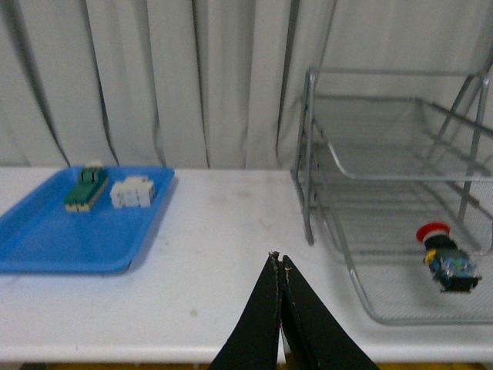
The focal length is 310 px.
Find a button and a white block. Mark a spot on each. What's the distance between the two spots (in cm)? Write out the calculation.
Button: at (446, 258), depth: about 31.8 cm
White block: at (132, 193), depth: about 58.0 cm
Gap across the image: about 42.8 cm
Depth gap = 58.0 - 31.8 = 26.2 cm
Total distance = sqrt(gap across the image^2 + depth gap^2) = sqrt(42.8^2 + 26.2^2) = 50.2 cm
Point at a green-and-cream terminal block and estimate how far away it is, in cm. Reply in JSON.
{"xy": [87, 187], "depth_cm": 60.6}
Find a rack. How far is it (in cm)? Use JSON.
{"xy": [308, 200], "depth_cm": 51.7}
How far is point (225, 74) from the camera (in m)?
0.609
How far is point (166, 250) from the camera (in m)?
0.489
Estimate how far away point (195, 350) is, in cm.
35.0
